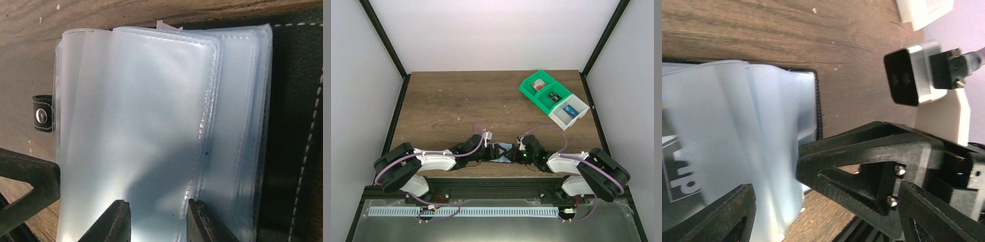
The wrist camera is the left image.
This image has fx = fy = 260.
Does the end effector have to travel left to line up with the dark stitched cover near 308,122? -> no
